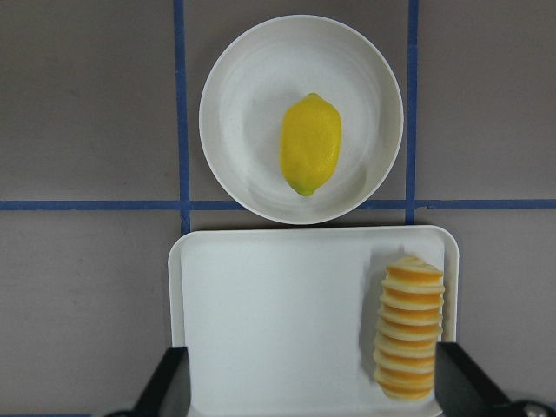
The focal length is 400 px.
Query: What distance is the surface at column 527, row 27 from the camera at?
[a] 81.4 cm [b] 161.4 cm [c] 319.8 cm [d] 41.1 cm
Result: d
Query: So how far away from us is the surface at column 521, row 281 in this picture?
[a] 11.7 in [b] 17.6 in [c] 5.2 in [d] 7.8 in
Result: b
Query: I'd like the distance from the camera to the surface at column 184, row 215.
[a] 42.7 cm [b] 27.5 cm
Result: a
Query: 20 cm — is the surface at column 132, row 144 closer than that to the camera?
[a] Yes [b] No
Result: b
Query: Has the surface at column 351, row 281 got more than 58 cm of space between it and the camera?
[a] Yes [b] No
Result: b
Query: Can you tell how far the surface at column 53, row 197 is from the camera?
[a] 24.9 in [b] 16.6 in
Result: b
